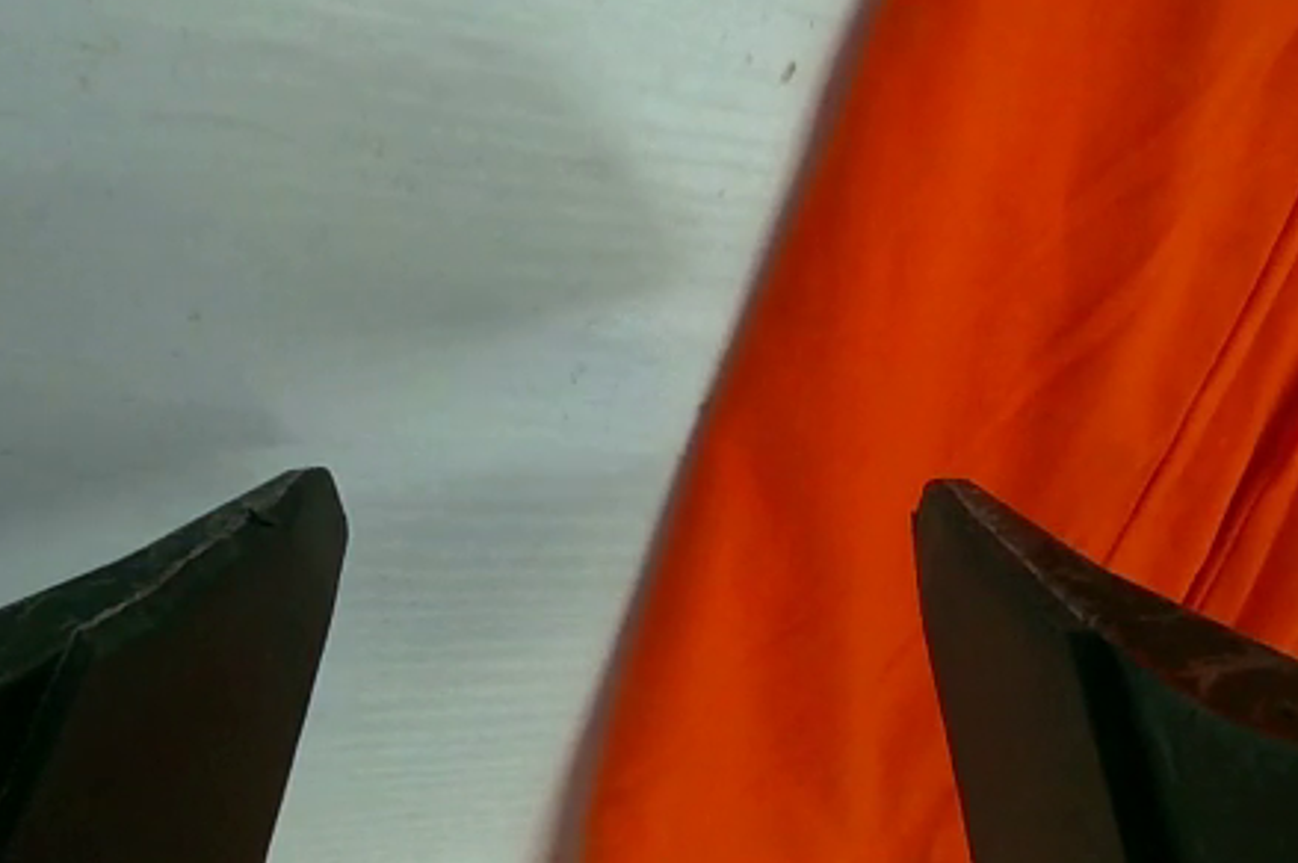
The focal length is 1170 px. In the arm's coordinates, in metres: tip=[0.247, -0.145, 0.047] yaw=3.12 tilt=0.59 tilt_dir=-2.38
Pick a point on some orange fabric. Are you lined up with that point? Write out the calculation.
Orange fabric: pixel (1207, 220)
Spot straight below the gripper: (537, 394)
Gap right in the picture ≈ 0.120 m
Gap up in the picture ≈ 0.014 m
Picture right, in the arm's axes = (cos(yaw), sin(yaw)) = (cos(3.12), sin(3.12)) = (-1.000, 0.022)
Picture up, in the arm's axes = (-sin(yaw), cos(yaw)) = (-0.022, -1.000)
Move = gap right * picture right + gap up * picture up = 0.120 * (-1.000, 0.022) + 0.014 * (-0.022, -1.000) = (-0.120, -0.011) m
Goal = tip + move = (0.247, -0.145) + (-0.120, -0.011) = (0.127, -0.156) m
Distance to move = sqrt((-0.120)^2 + (-0.011)^2) = 0.121 m
Lined up (within 0.02 m)? 0.121 >= 0.02, so no
